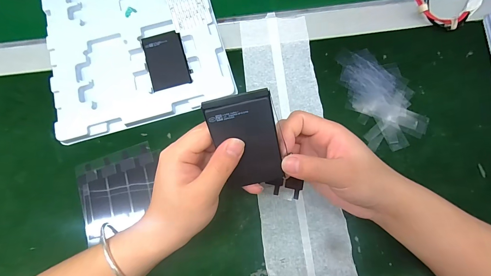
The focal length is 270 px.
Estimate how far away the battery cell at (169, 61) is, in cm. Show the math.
Endpoints: (159, 34), (173, 87)
Physical size ≈ 7.0 cm
Size in pixels = √((173 - 159)² + (87 - 34)²) = 55 px
Depth = focal length × physical size / size in pixels = 270 × 7.0 / 55 = 34.4 cm
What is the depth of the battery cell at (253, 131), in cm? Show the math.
Endpoints: (231, 95), (251, 185)
Physical size ≈ 7.1 cm
Size in pixels = √((251 - 231)² + (185 - 95)²) = 92 px
Depth = focal length × physical size / size in pixels = 270 × 7.1 / 92 = 20.8 cm
